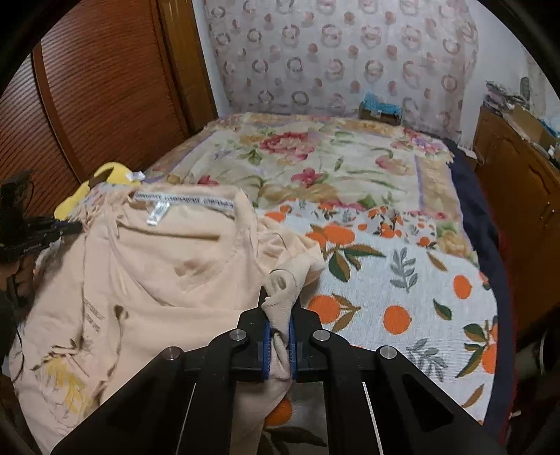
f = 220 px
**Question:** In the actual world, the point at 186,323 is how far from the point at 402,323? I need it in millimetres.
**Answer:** 167 mm

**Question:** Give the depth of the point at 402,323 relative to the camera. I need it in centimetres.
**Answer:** 13.0 cm

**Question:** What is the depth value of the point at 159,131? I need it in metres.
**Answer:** 0.888 m

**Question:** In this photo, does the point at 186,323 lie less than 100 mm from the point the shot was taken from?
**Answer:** no

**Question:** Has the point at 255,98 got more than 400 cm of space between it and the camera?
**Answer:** no

